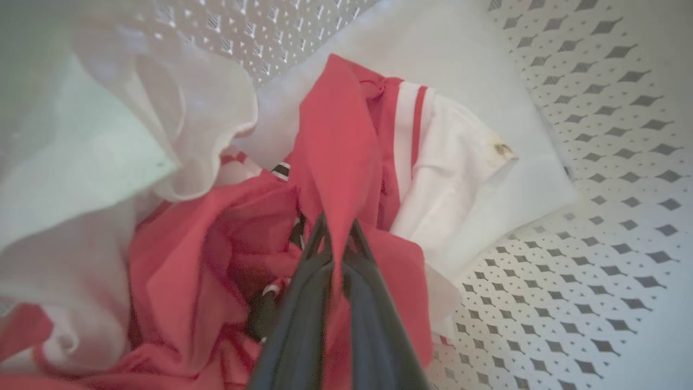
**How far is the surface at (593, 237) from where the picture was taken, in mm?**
The camera is 152 mm from the surface at (593, 237).

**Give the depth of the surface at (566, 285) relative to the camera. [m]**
Approximately 0.150 m.

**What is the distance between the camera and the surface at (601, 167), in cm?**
14.2 cm, roughly.

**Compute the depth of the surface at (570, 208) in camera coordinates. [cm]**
Estimated at 16.8 cm.

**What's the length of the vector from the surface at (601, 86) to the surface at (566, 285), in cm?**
Close to 11.1 cm.

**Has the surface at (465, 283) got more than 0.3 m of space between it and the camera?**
no

